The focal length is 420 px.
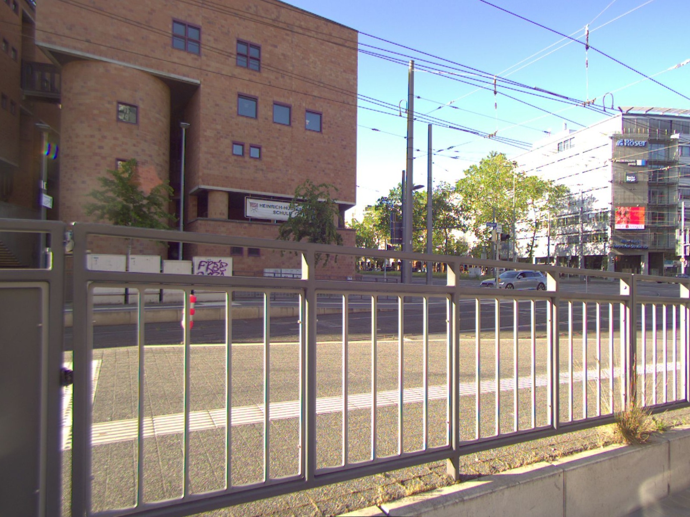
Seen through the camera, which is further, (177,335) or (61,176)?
(61,176)

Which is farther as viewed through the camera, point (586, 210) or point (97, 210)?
point (586, 210)

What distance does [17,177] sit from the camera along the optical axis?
35.3 meters

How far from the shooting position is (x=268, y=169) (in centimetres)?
3099

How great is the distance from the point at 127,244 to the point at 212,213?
5.43m

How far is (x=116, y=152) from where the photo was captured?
86.3ft

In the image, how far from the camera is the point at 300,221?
27.8 metres

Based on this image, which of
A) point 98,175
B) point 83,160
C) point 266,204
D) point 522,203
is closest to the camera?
point 98,175

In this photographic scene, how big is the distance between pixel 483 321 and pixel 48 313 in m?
9.79

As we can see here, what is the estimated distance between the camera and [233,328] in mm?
9158

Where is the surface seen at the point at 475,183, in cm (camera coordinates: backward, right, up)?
(-6697, 2089, 1151)

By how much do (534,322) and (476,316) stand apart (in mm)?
1565

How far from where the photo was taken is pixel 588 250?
67.6 metres

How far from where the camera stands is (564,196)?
61696 millimetres

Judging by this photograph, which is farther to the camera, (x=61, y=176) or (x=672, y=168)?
(x=672, y=168)

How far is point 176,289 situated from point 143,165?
56.4 ft

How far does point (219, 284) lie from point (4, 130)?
2856cm

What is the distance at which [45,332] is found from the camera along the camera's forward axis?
8.96 meters

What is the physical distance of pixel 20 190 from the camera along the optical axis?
35338 mm

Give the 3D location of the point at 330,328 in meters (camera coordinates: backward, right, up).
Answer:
(-9.24, -0.31, -1.45)

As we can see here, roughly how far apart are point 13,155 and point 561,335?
39.1 meters

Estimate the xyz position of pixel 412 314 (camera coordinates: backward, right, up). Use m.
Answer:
(-11.73, 1.90, -1.50)

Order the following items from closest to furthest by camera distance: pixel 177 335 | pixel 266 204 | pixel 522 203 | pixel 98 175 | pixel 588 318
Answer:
pixel 177 335
pixel 588 318
pixel 98 175
pixel 266 204
pixel 522 203
